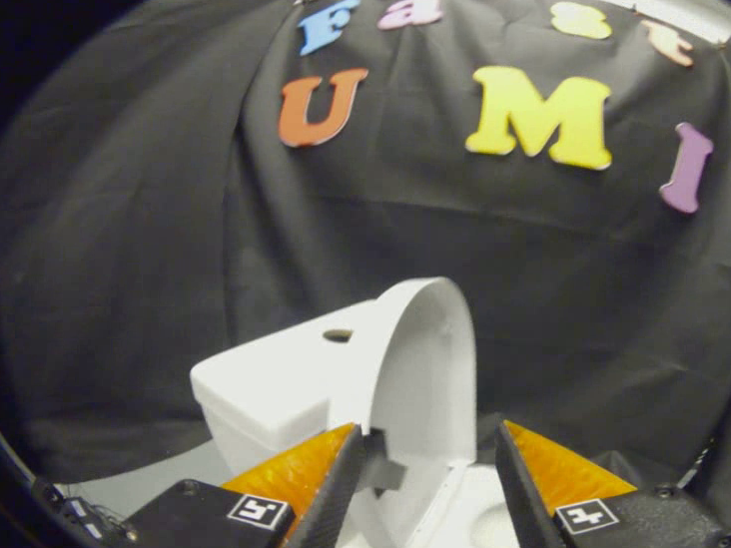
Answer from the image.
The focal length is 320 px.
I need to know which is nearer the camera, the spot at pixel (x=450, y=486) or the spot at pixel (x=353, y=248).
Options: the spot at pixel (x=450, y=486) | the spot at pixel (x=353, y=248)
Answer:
the spot at pixel (x=450, y=486)
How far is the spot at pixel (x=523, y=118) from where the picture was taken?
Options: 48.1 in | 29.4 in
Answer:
29.4 in
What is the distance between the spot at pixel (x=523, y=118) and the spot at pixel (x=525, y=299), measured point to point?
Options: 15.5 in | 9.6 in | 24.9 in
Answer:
24.9 in
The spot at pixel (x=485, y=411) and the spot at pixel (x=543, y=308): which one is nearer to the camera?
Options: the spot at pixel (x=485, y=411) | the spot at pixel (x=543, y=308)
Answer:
the spot at pixel (x=543, y=308)
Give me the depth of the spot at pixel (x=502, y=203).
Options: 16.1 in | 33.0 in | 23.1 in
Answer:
33.0 in
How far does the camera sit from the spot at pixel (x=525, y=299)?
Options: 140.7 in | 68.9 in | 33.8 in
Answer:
33.8 in
